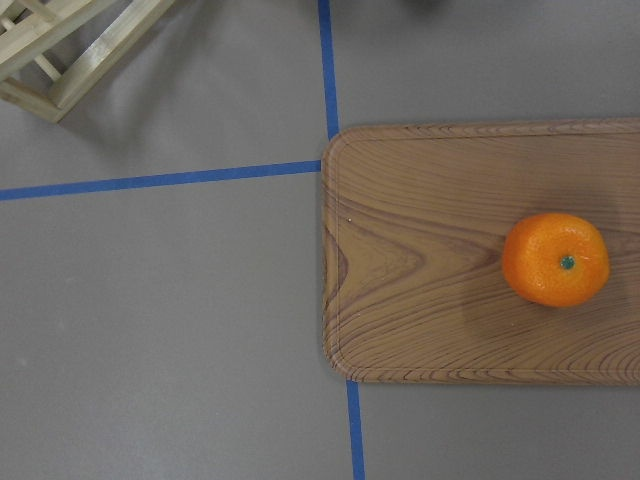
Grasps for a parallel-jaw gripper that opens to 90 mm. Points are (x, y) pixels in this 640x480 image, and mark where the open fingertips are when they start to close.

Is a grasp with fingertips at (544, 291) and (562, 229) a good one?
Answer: No

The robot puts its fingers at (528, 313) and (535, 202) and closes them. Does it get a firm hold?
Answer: Yes

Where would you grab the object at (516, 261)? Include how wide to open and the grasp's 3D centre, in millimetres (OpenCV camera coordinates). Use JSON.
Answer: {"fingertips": [[543, 317], [550, 200]], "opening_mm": 90, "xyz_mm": [174, 13, 358]}

